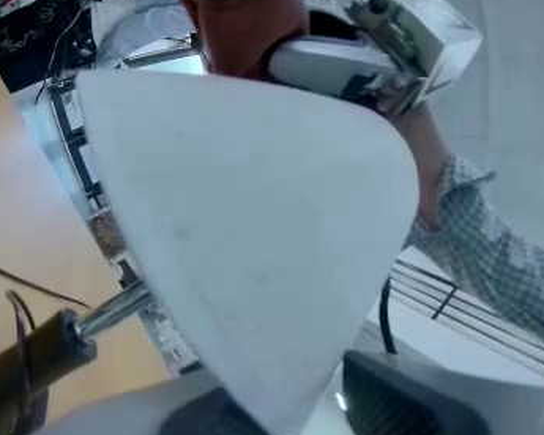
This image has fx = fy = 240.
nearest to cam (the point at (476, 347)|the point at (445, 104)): the point at (476, 347)
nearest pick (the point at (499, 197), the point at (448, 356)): the point at (448, 356)
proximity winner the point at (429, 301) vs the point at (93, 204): the point at (429, 301)
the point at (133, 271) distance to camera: 11 ft
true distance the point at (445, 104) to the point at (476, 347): 11 ft
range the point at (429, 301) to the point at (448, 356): 3 ft
